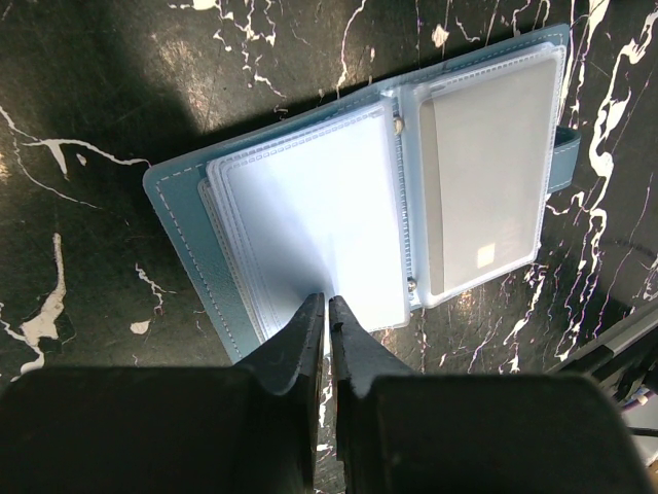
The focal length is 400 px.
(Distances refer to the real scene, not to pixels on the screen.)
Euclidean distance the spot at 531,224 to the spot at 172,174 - 146 mm
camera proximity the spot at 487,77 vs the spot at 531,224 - the spot at 487,77
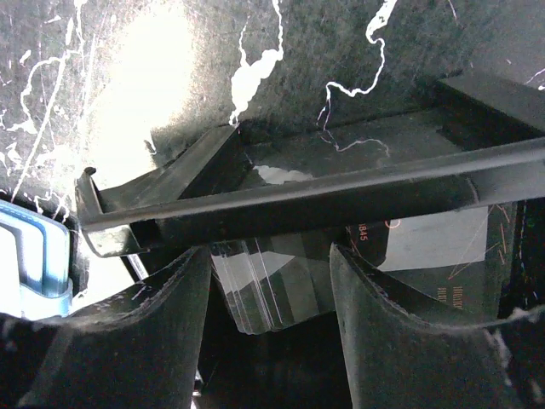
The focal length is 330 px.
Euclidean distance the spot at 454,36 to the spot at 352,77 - 37 mm
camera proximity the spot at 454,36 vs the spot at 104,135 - the spot at 454,36
